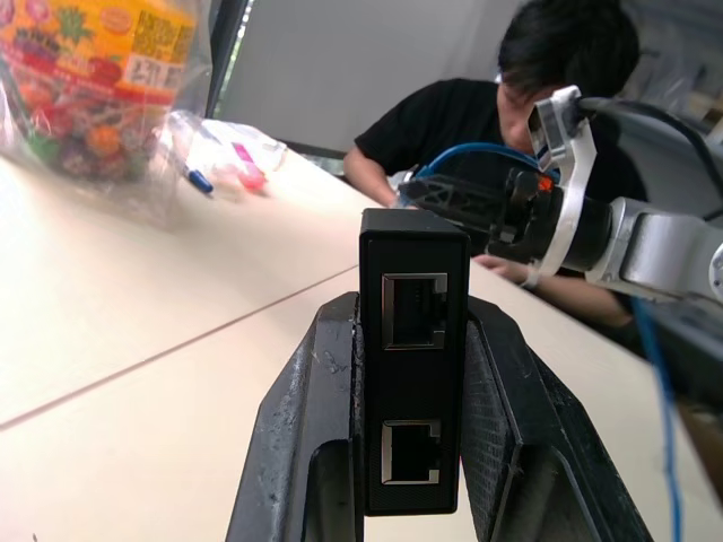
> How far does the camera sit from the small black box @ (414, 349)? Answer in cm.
8.0 cm
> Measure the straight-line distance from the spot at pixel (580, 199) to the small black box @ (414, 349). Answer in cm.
24.2 cm
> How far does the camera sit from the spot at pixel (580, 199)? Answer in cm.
27.7 cm
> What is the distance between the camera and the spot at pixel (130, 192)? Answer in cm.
35.8 cm
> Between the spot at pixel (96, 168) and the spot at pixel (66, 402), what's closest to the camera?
the spot at pixel (66, 402)
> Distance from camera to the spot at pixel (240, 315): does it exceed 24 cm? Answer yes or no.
yes
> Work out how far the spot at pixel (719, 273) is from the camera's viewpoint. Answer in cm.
26.6 cm
